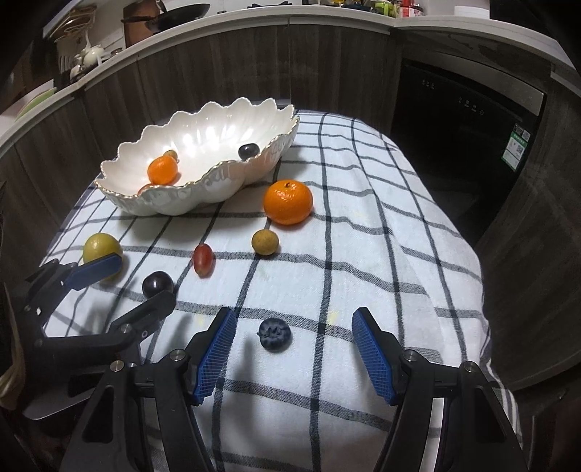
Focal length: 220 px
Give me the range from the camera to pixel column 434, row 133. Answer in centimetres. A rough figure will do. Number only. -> 48
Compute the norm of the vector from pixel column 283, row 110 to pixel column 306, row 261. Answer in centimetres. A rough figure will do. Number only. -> 23
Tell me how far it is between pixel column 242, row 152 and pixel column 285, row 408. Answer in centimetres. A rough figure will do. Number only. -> 28
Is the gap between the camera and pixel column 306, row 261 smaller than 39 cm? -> yes
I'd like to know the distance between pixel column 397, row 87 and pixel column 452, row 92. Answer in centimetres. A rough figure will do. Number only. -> 34
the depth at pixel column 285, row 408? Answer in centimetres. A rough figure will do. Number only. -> 11
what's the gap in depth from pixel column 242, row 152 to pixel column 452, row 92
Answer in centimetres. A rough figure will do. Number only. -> 7
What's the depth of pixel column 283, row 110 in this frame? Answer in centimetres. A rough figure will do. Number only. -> 28
